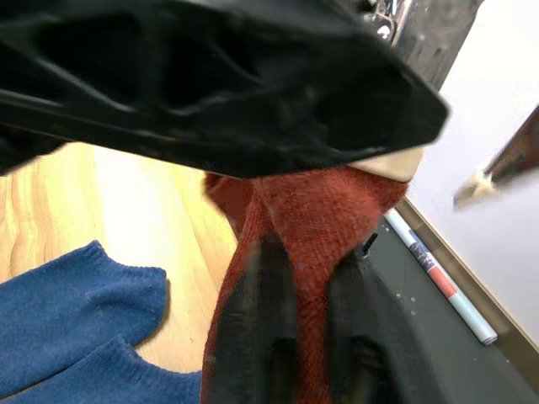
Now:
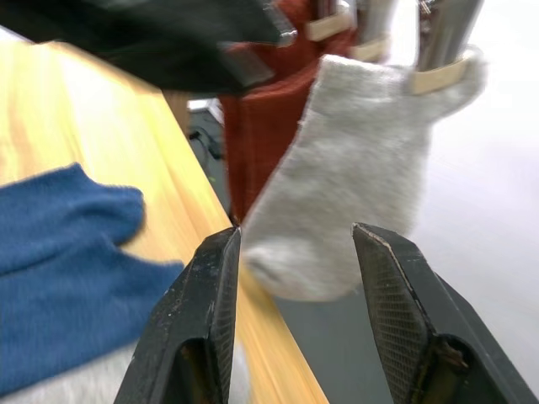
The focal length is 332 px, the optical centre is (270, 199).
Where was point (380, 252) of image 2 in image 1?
on the gripper
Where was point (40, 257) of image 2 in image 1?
[52, 368]
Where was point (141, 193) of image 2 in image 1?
[165, 273]
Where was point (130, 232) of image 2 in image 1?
[151, 326]
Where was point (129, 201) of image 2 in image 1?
[151, 286]
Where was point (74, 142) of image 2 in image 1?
[97, 210]
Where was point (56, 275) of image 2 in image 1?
[68, 393]
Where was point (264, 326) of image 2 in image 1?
out of view
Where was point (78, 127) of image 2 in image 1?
[102, 191]
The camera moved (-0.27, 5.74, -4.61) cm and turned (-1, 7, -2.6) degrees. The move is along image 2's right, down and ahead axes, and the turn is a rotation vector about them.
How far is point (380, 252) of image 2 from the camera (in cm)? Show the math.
In image 1: it moves with the camera, so can't triangulate
Depth ~ 8.1 cm
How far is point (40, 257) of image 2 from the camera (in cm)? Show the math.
In image 1: (52, 368)
Lens distortion: small
Without the rotation = (52, 368) rotated by (1, -7, 2.6) degrees = (-17, 365)
Disparity in y = 365 - 257 = 108 px
Pixels from centre = 365 - 199 = 166 px
Depth = (focal length * move down - pixels from centre * move ahead) / disparity = (332 * 5.74 - 166 * (-4.61)) / 108 = (1905.68 - (-765.26)) / 108 = 2670.94 / 108 = 24.7 cm
